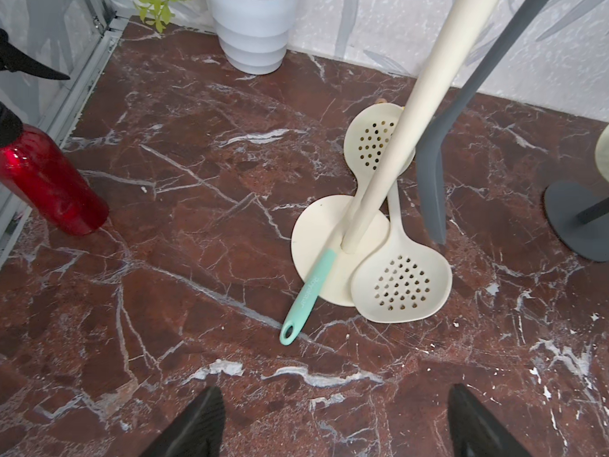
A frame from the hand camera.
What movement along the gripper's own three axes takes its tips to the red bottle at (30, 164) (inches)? In the end effector's own frame, reaching the red bottle at (30, 164) takes a move of 9.6 inches to the left, 1.1 inches up and 6.7 inches forward.
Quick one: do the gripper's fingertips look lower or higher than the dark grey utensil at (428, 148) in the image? The gripper's fingertips are lower in the image.
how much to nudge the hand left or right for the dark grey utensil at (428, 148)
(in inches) Measured sideways from the fingers, the position of the dark grey utensil at (428, 148) is 2.6 inches to the right.
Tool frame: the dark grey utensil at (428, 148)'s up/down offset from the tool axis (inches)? In end-effector coordinates, the vertical delta from the gripper's pointing axis to the dark grey utensil at (428, 148) is 1.7 inches up.
